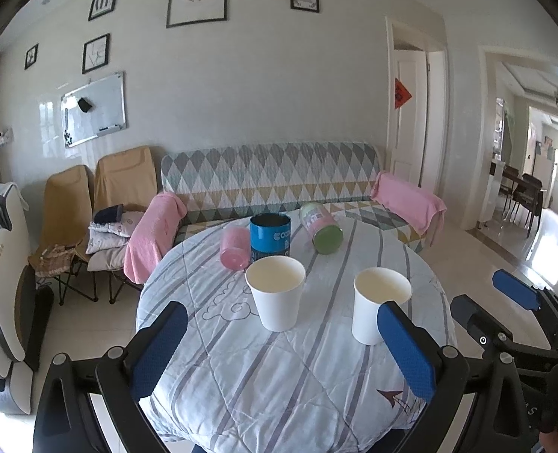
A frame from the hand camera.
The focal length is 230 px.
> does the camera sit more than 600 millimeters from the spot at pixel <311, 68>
yes
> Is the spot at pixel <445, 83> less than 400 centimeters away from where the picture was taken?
yes
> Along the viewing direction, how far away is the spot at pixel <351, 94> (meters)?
1.546 meters
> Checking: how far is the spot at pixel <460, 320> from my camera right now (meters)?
0.106 meters
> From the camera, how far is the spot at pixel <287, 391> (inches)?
8.1 inches
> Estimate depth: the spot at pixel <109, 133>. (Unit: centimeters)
118.7 centimeters
